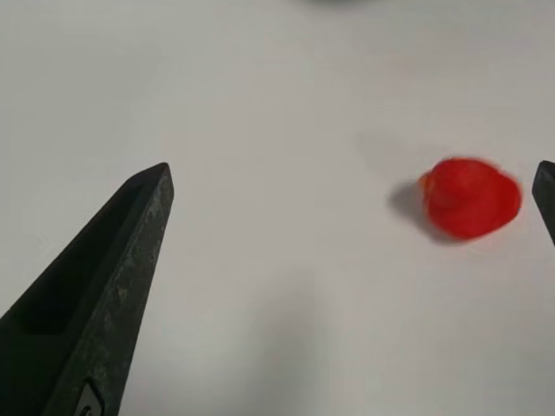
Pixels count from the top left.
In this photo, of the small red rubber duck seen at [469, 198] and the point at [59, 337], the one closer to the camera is the point at [59, 337].
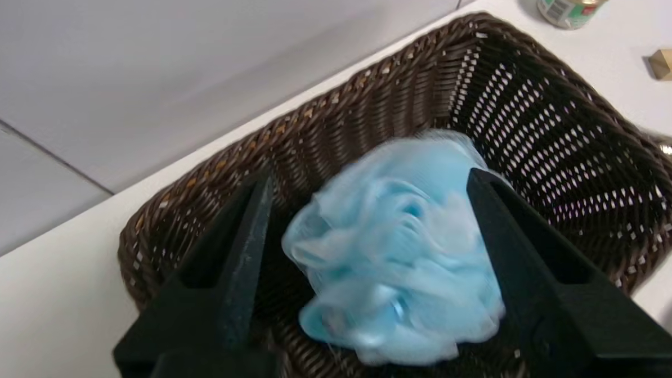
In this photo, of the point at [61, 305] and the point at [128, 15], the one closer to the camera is the point at [128, 15].
